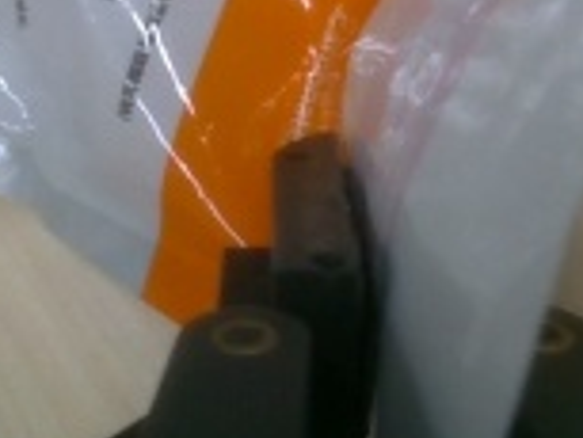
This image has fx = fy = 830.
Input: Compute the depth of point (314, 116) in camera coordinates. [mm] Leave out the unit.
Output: 103
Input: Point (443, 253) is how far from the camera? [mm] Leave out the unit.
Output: 67
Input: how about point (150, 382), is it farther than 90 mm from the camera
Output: yes
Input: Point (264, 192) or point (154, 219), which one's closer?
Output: point (264, 192)
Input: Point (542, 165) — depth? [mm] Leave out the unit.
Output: 57
